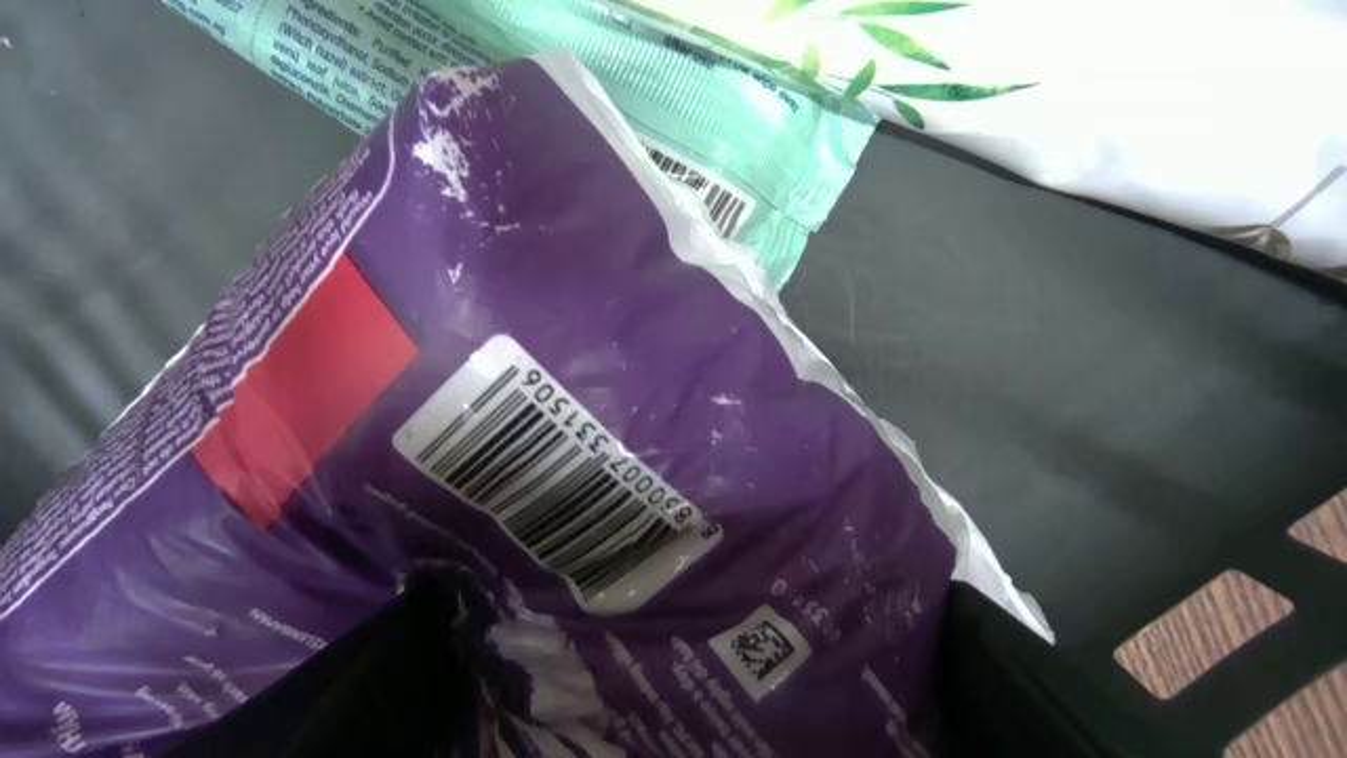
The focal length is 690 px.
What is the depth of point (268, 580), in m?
0.075
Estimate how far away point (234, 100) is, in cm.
12.5
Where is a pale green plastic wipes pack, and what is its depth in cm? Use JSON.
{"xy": [741, 137], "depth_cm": 12.5}
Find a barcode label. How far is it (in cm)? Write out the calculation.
Location: (501, 439)
Opposite edges: (445, 385), (664, 586)
Apparent span = √((664 - 445)² + (586 - 385)²) = 297 px
Real span ≈ 3.1 cm
Distance = focal length × real span / apparent span = 690 × 3.1 / 297 = 7.2 cm
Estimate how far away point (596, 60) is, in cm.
12.2
